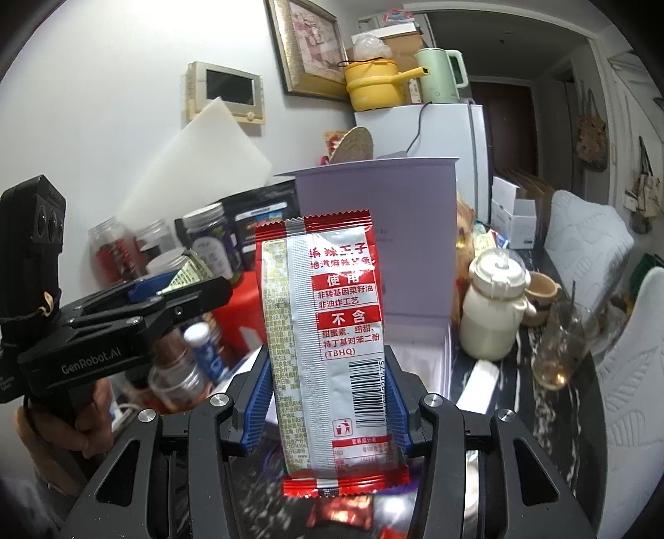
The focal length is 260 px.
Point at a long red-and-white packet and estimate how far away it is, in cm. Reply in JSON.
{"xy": [316, 266], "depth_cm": 11.2}
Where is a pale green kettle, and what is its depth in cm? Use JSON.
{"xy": [441, 86], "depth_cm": 66.2}
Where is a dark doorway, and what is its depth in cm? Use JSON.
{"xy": [508, 103], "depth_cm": 212.2}
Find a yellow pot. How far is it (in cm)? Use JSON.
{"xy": [372, 83], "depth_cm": 71.8}
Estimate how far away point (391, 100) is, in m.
0.764
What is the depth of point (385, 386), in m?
0.094
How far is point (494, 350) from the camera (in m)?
0.304
